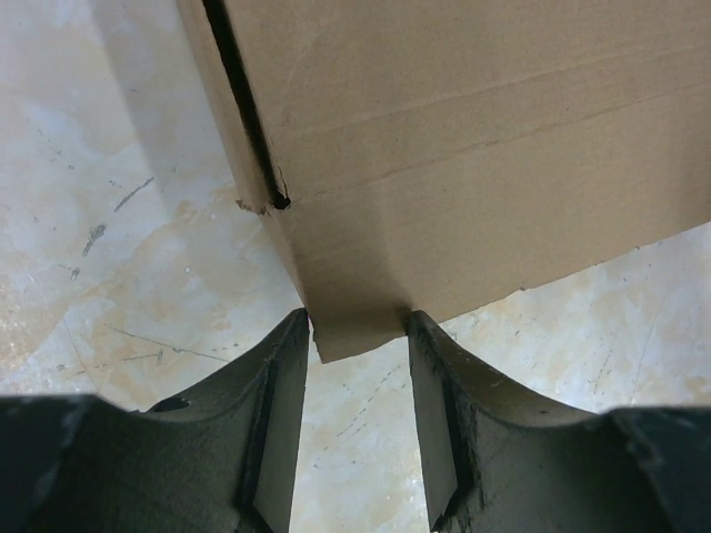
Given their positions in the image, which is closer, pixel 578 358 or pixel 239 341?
pixel 239 341

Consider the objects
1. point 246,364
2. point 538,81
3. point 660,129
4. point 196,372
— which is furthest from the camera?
point 196,372

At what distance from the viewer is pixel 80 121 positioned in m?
0.161

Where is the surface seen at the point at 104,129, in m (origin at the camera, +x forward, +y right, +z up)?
(0.164, -0.098, 0.053)

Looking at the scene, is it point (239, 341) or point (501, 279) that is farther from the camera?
point (239, 341)

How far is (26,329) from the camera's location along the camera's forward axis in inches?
6.50

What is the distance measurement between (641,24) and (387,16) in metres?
0.095

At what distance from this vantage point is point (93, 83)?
161 millimetres

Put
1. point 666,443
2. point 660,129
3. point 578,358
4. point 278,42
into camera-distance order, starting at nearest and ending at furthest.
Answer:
point 666,443
point 278,42
point 660,129
point 578,358

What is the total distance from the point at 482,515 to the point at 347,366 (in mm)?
154

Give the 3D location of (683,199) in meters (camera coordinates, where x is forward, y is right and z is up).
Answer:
(0.179, 0.135, 0.028)

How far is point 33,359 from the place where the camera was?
16.8cm

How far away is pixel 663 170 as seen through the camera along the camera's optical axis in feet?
0.559

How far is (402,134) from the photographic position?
132 millimetres

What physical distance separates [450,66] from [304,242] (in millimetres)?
70

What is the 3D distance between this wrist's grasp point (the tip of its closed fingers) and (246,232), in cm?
7.4

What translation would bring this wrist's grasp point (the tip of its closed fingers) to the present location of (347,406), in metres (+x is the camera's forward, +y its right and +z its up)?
(0.075, -0.008, -0.053)

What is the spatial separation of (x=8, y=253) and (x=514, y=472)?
18.6 cm

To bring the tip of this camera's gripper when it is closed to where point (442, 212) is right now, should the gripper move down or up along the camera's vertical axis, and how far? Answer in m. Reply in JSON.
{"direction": "up", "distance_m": 0.037}

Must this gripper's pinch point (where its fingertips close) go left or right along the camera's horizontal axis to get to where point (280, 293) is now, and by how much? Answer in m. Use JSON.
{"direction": "left", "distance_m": 0.038}

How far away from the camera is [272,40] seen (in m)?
0.119

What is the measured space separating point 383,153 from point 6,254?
14.4cm

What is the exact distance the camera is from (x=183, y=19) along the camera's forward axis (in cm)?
16.8

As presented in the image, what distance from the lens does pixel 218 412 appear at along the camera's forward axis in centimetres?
6.8

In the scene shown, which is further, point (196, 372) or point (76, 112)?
point (196, 372)

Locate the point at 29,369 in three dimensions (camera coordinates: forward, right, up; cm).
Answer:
(16.8, -13.0, -4.0)

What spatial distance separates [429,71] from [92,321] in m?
0.158
